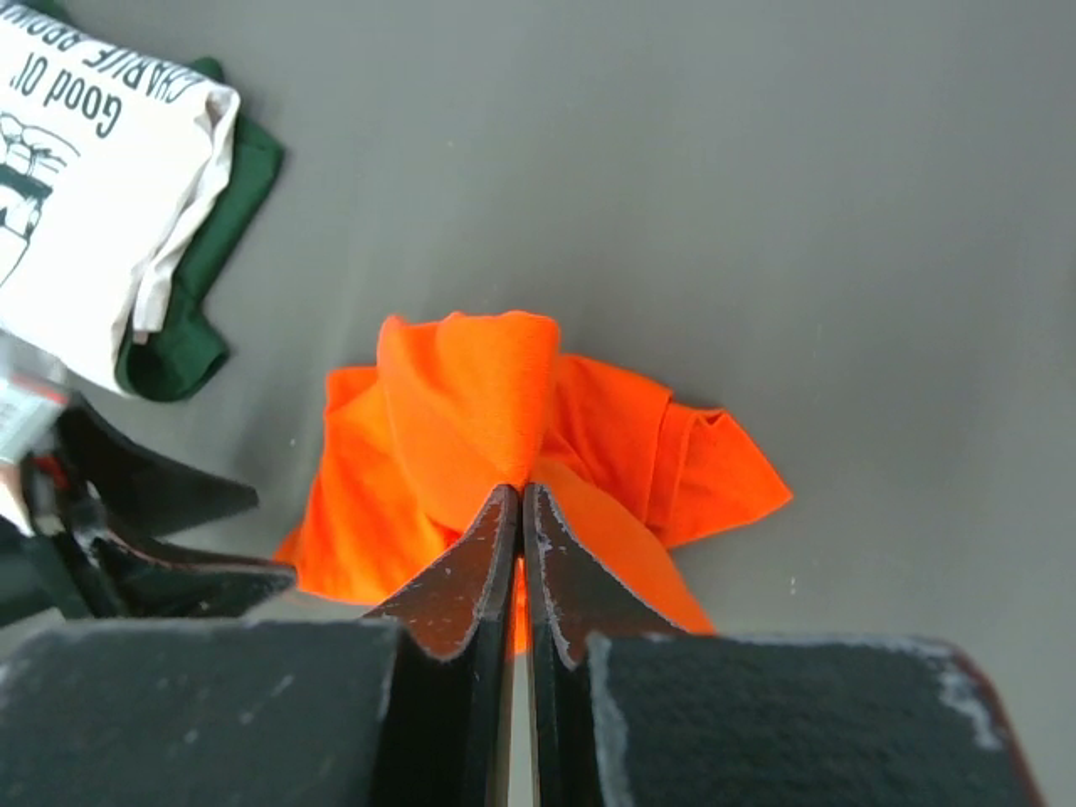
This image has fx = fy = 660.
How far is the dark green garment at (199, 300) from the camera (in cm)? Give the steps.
Actual size ~ 18.9 cm
Endpoints: (149, 398), (280, 146)
Size in the image = sqrt((280 - 149)**2 + (398 - 146)**2) = 284 px
Distance from the camera = focal length * actual size / size in the image = 660 * 18.9 / 284 = 43.9 cm
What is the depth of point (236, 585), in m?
0.34
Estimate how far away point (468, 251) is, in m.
0.40
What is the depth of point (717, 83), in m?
0.37
